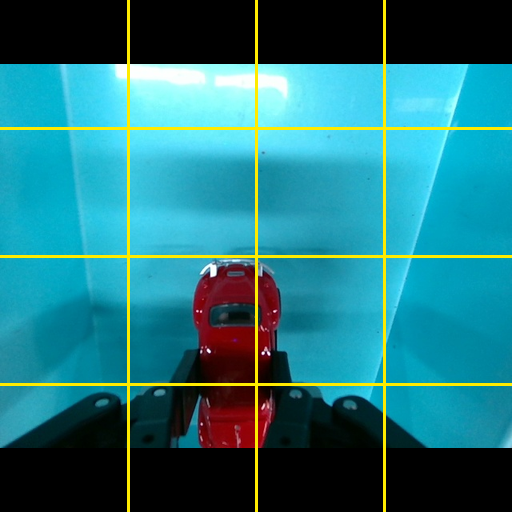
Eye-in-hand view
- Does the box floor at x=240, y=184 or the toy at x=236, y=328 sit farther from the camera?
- That would be the box floor.
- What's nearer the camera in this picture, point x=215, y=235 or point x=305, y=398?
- The nearer one is point x=305, y=398.
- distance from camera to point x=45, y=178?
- 15.0 cm or so.
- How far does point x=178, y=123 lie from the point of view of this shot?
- It's roughly 16.5 cm from the lens.
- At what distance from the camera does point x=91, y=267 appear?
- Close to 19.2 cm.
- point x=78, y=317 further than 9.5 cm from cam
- yes
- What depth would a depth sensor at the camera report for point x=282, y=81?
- Around 16.1 cm.
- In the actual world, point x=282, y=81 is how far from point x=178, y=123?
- It's about 6.0 cm.
